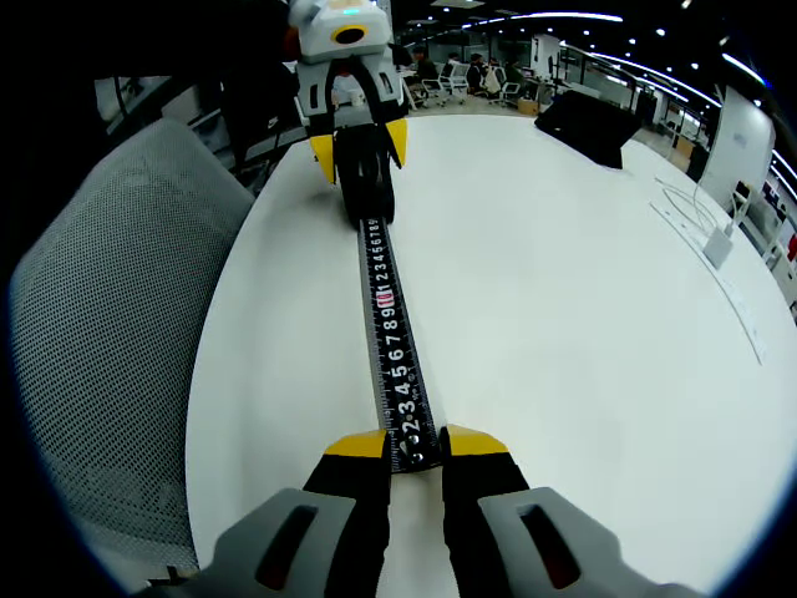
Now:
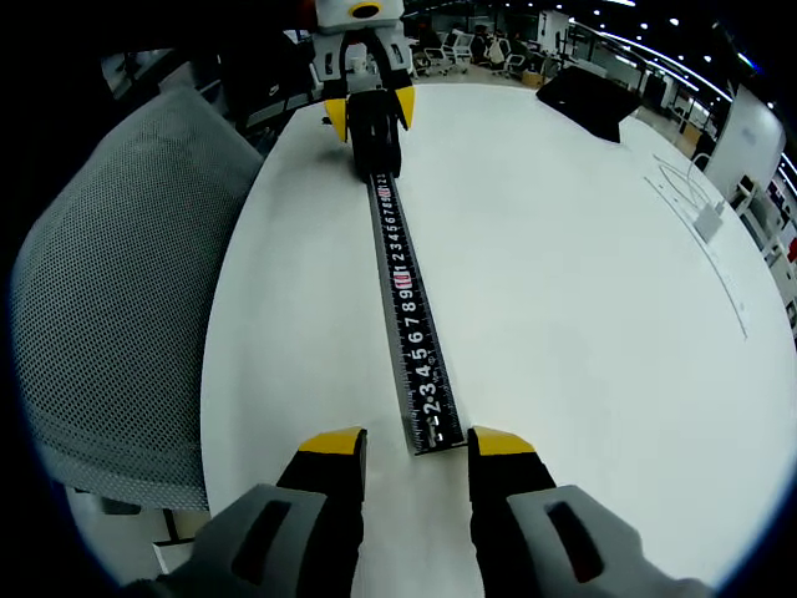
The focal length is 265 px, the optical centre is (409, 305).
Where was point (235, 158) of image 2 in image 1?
[225, 198]
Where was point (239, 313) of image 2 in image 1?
[223, 368]
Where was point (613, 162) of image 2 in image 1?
[615, 188]
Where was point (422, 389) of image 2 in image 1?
moved
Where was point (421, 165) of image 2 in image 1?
[415, 204]
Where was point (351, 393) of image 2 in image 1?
hidden
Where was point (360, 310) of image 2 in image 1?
[347, 375]
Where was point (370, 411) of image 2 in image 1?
hidden
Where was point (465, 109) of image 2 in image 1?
[461, 141]
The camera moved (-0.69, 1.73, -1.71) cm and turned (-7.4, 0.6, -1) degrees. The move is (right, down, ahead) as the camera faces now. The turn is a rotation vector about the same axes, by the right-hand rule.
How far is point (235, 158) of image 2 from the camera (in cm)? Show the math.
In image 1: (225, 198)
Lens distortion: too large to triangulate
Estimated depth ≈ 26.8 cm
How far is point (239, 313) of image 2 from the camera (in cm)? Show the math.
In image 1: (223, 368)
Lens distortion: too large to triangulate
Estimated depth ≈ 17.6 cm
